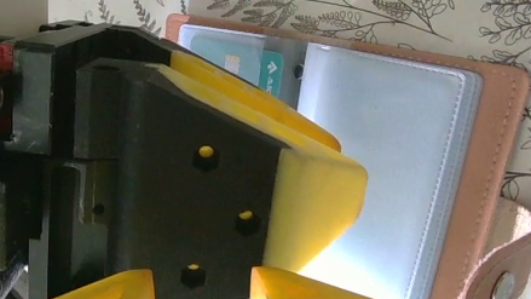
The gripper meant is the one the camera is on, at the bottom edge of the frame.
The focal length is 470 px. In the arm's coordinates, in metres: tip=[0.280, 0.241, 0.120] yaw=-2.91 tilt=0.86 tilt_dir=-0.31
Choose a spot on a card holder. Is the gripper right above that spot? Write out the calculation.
Card holder: pixel (387, 148)
Going straight down, the gripper lands at: (243, 273)
Gap right in the image ≈ -0.005 m, after correcting for the viewing angle (in raw pixels, the point is right of the landing spot)
Gap up in the image ≈ 0.019 m
Image right, in the arm's axes = (cos(yaw), sin(yaw)) = (cos(-2.91), sin(-2.91)) = (-0.973, -0.230)
Image up, in the arm's axes = (-sin(yaw), cos(yaw)) = (0.230, -0.973)
Move = gap right × image right + gap up × image up = -0.005 × (-0.973, -0.230) + 0.019 × (0.230, -0.973) = (0.009, -0.017) m
Goal = tip + move = (0.280, 0.241) + (0.009, -0.017) = (0.289, 0.224) m
Distance to move = √(0.009² + (-0.017)²) = 0.019 m
Lined up (within 0.02 m)? 0.019 < 0.02, so yes
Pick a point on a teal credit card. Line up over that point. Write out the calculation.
Teal credit card: pixel (257, 69)
Going straight down, the gripper lands at: (243, 273)
Gap right in the image ≈ -0.059 m, after correcting for the viewing angle (in raw pixels, the point is right of the landing spot)
Gap up in the image ≈ 0.049 m
Image right, in the arm's axes = (cos(yaw), sin(yaw)) = (cos(-2.91), sin(-2.91)) = (-0.973, -0.230)
Image up, in the arm's axes = (-sin(yaw), cos(yaw)) = (0.230, -0.973)
Move = gap right × image right + gap up × image up = -0.059 × (-0.973, -0.230) + 0.049 × (0.230, -0.973) = (0.069, -0.034) m
Goal = tip + move = (0.280, 0.241) + (0.069, -0.034) = (0.349, 0.207) m
Distance to move = √(0.069² + (-0.034)²) = 0.077 m
Lined up before moving (within 0.02 m)? 0.077 ≥ 0.02, so no
